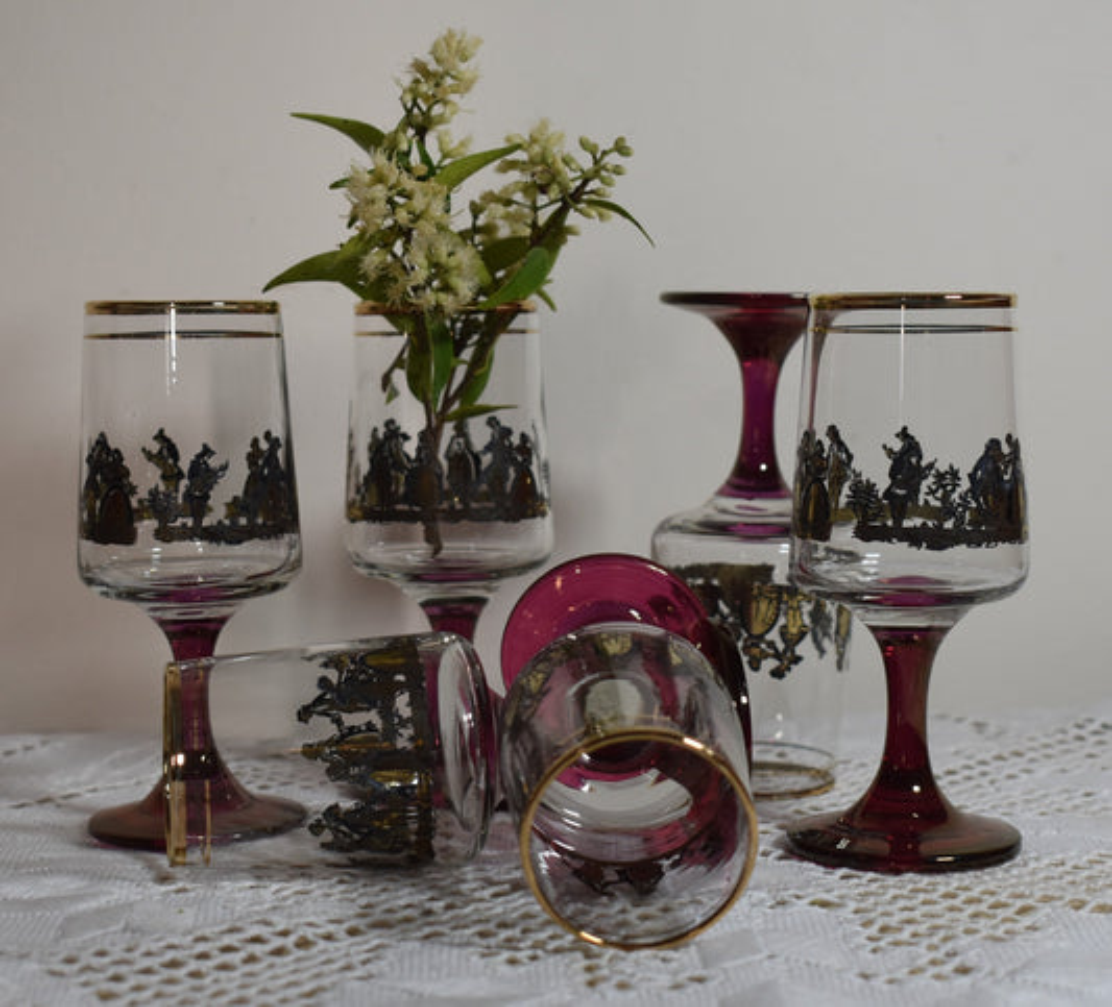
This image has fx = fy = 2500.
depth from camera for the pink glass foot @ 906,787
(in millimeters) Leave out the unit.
603
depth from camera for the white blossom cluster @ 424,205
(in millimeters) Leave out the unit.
618
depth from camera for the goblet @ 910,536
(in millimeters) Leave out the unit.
583
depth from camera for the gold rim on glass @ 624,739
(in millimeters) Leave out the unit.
517
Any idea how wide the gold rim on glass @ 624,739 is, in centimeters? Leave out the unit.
5.0
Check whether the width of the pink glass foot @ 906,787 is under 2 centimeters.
No
